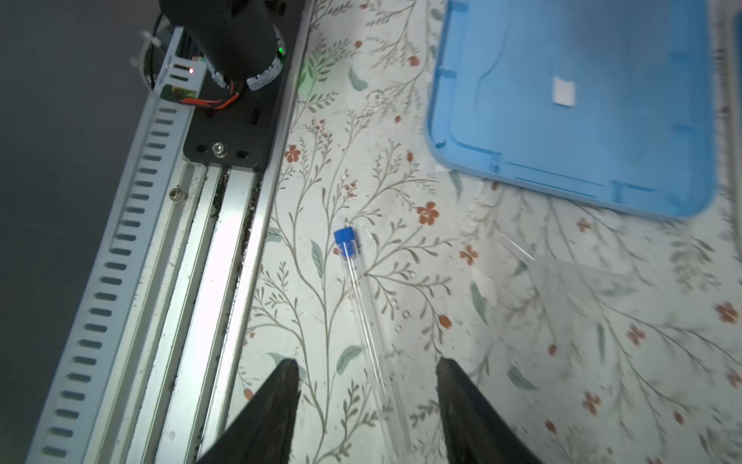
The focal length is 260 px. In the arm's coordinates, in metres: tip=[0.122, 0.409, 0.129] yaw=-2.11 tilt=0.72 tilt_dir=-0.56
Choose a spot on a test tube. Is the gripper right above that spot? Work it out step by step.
Test tube: pixel (385, 387)
Spot straight below the gripper: (363, 333)
Error right in the picture ≈ 0.016 m
Error up in the picture ≈ -0.036 m
Picture right, in the arm's axes = (cos(yaw), sin(yaw)) = (cos(-2.11), sin(-2.11)) = (-0.513, -0.858)
Picture up, in the arm's axes = (-sin(yaw), cos(yaw)) = (0.858, -0.513)
Move = error right × picture right + error up × picture up = 0.016 × (-0.513, -0.858) + (-0.036) × (0.858, -0.513) = (-0.039, 0.005) m
Goal = tip + move = (0.122, 0.409) + (-0.039, 0.005) = (0.083, 0.414) m
Length of the move = √((-0.039)² + 0.005²) = 0.039 m
Lined up (within 0.02 m)? 0.039 ≥ 0.02, so no
